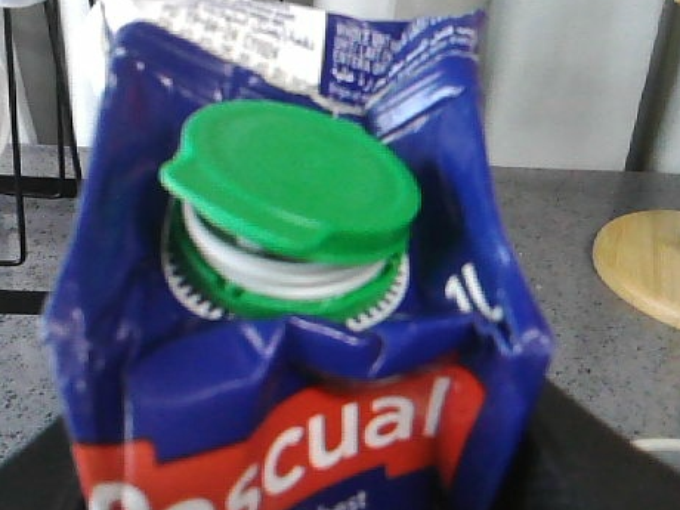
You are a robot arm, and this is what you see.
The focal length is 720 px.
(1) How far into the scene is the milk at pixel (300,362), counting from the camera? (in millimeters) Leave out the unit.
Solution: 73
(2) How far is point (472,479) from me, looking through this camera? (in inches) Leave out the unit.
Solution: 3.4
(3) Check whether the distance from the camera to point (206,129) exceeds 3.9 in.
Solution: no
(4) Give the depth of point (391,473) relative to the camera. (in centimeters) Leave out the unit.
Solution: 8.5
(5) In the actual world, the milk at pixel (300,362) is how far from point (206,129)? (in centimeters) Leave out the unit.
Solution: 2.7
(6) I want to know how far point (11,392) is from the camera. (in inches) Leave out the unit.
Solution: 12.8
